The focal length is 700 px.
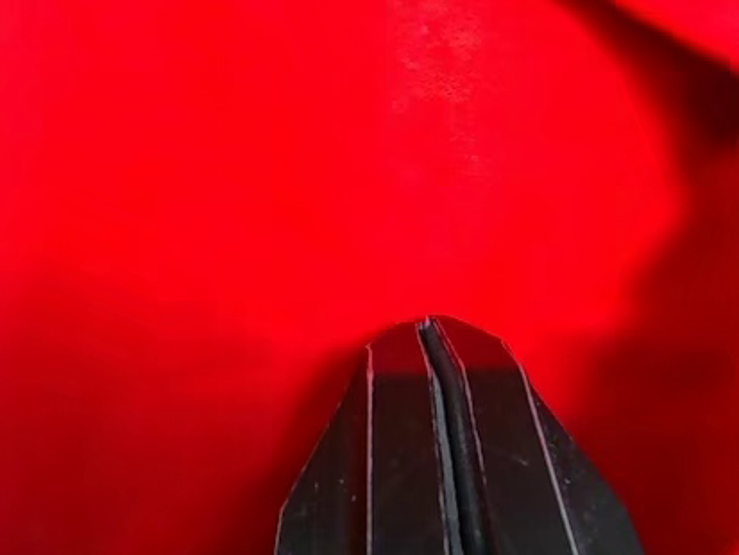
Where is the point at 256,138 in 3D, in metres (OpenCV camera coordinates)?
(-0.016, -0.020, 0.099)

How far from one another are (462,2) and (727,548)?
0.281 feet

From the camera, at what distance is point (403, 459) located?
65mm

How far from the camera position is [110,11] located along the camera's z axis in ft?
0.320

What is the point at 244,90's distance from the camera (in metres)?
0.101

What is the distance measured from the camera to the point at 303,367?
0.090 meters

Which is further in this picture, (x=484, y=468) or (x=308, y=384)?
(x=308, y=384)

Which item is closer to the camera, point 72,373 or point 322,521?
point 322,521

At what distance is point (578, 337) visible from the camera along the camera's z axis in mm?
100

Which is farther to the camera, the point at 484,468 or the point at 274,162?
the point at 274,162

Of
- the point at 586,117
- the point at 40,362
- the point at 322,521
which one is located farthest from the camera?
the point at 586,117

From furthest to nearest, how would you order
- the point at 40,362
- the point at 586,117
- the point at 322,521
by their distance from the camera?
the point at 586,117, the point at 40,362, the point at 322,521

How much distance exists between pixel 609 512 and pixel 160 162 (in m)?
0.070

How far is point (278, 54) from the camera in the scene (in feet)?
0.340

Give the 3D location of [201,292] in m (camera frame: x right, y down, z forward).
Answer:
(-0.021, 0.002, 0.090)

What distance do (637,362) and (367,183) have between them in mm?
45

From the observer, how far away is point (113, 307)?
0.286 feet

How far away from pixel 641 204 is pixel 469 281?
3.0 cm

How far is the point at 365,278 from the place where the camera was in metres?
0.096

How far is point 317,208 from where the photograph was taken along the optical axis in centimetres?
9.7

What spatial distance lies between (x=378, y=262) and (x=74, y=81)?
0.047 m

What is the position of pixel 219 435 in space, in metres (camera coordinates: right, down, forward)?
(-0.018, 0.019, 0.085)
